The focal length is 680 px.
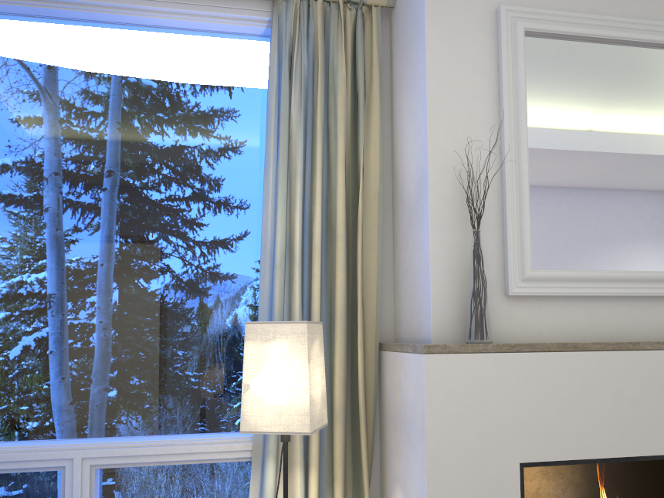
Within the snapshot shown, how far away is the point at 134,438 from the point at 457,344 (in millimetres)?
1132

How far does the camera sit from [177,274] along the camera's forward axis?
2.40m

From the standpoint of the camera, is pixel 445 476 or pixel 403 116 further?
pixel 403 116

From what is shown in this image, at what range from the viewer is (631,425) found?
2078 millimetres

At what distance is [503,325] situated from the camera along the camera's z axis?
2.14 m

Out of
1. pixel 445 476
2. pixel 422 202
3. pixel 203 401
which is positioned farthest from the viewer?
pixel 203 401

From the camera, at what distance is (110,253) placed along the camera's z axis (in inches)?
93.1

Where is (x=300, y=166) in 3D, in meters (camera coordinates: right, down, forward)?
(-0.11, -0.28, 2.37)

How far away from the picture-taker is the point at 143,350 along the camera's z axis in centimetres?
235

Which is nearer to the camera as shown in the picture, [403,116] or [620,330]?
[620,330]

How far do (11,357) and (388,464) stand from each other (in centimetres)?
131

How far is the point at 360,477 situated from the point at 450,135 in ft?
3.92

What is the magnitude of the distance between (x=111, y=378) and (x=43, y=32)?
122cm

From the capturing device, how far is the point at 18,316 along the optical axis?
89.8 inches

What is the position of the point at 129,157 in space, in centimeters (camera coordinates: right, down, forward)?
(-71, -32, 242)

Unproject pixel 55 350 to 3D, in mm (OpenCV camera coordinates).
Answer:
(-925, 340, 2291)

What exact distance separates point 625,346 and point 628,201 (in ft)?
1.62

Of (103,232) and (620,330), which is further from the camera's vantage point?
(103,232)

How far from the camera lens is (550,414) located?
2027mm

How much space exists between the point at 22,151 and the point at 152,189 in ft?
1.45

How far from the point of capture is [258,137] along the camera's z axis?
2.53 meters

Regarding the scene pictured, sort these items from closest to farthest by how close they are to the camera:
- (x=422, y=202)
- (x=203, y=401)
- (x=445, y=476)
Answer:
(x=445, y=476), (x=422, y=202), (x=203, y=401)

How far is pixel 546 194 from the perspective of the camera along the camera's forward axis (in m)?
2.21
